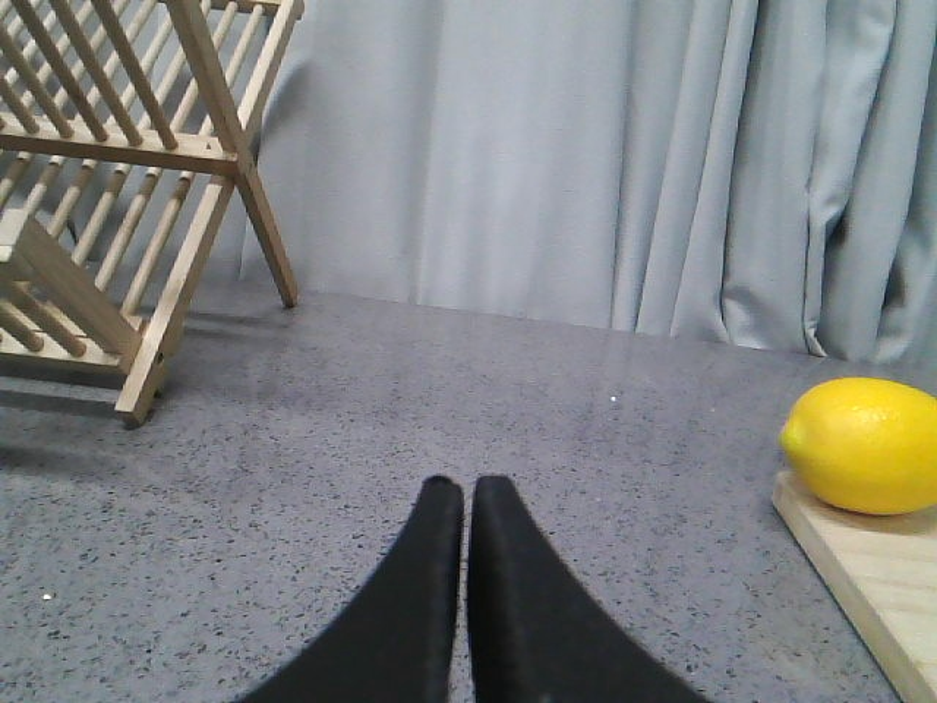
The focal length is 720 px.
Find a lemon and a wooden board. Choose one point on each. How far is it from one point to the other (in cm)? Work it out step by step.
Lemon: at (857, 438), depth ≈ 32.9 cm
Wooden board: at (876, 563), depth ≈ 31.3 cm
Gap across the image ≈ 5.1 cm
Depth gap = 32.9 - 31.3 = 1.6 cm
Straight-line distance = √(gap across the image² + depth gap²) = √(5.1² + 1.6²) = 5.3 cm
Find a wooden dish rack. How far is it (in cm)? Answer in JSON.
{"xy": [138, 94], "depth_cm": 42.5}
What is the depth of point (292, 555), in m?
0.304
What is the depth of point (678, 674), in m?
0.261
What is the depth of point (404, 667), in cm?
6.6
